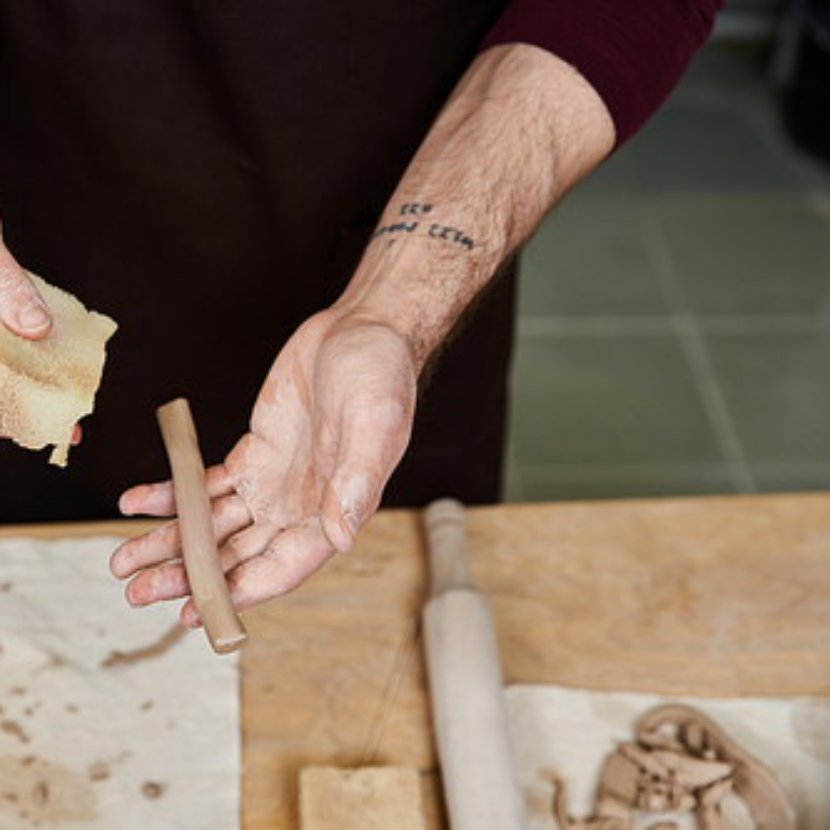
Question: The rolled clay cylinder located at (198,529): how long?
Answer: about 12.0 centimeters

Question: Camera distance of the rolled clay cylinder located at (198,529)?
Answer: about 80.0 centimeters

